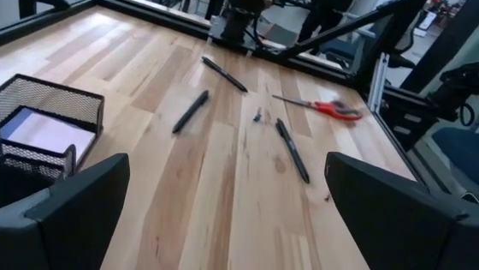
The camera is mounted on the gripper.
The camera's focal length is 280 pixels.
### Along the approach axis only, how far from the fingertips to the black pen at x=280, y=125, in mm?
351 millimeters.

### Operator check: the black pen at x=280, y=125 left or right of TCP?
Right.

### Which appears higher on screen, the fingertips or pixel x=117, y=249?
The fingertips.

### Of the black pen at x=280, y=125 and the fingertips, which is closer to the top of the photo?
The black pen at x=280, y=125.

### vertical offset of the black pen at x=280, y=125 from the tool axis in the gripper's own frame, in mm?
120 millimeters down.

